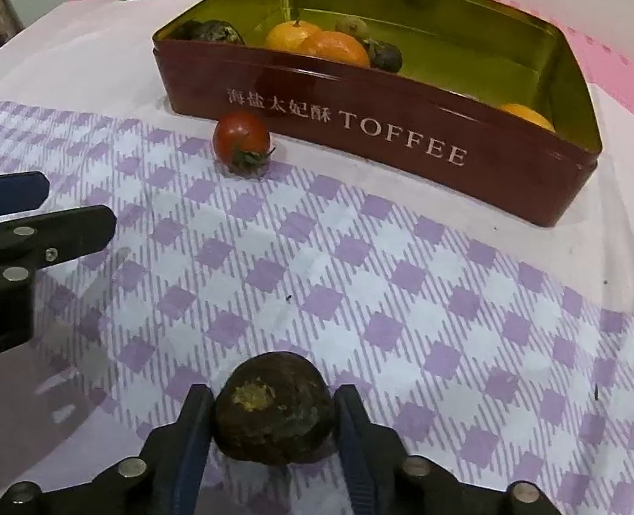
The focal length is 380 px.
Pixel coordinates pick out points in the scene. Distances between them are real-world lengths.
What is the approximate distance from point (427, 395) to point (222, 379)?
0.245 ft

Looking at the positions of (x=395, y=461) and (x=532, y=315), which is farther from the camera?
(x=532, y=315)

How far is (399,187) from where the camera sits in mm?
176

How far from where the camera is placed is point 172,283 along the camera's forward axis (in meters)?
0.149

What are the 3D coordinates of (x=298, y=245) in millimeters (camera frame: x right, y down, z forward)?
(-7, -5, 158)

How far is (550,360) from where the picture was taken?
0.132 meters

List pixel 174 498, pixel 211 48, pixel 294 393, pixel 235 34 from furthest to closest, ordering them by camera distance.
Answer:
pixel 235 34 > pixel 211 48 > pixel 294 393 > pixel 174 498

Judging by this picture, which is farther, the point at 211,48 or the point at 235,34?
the point at 235,34

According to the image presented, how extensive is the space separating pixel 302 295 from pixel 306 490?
72 millimetres

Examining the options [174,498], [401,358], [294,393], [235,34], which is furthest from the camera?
[235,34]

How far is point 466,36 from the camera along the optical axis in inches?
10.06

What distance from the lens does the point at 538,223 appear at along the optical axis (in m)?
0.167

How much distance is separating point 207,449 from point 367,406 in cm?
5.8

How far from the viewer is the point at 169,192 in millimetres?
174

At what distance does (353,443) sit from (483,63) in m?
0.284

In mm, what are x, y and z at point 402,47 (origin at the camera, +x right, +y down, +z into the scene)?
(69, -160, 254)

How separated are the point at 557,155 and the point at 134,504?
0.608 feet

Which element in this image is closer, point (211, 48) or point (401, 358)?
point (401, 358)

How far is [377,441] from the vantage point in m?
0.086

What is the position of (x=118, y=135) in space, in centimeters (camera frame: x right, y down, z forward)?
(-11.6, -7.6, 19.8)

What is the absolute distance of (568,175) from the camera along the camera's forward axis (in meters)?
0.138

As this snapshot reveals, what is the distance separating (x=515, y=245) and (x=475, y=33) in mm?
199

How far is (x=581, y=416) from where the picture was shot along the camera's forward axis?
119 mm
